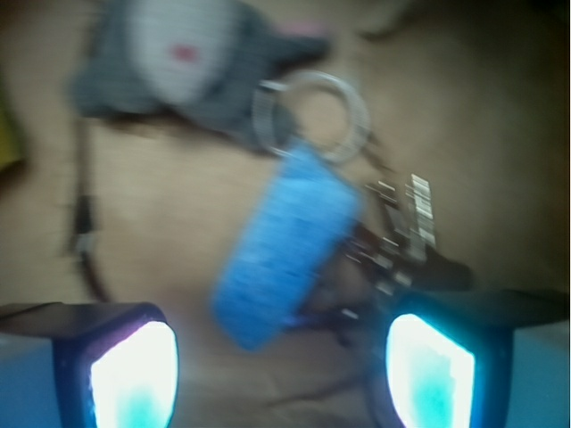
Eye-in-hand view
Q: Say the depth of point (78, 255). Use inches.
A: It's 4.5 inches away.
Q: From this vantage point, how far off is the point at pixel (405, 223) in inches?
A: Roughly 4.5 inches.
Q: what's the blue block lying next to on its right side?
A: a dark tangle with shiny metal bits
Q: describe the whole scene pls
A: A blurry, dim view down past two glowing gripper fingers. Between and beyond them are a blue spongy-looking block, a pale ring, a grey and white plush toy, and a dark tangle with shiny metal bits. A thin dark cord hangs down on the left, and a bit of something yellow shows at the left edge.
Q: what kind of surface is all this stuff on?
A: It's on a plain tan or brownish surface.
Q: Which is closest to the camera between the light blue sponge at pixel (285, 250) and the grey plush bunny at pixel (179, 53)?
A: That's the grey plush bunny.
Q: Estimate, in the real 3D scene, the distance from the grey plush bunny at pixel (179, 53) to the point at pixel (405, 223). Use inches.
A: About 3.8 inches, straight-line.
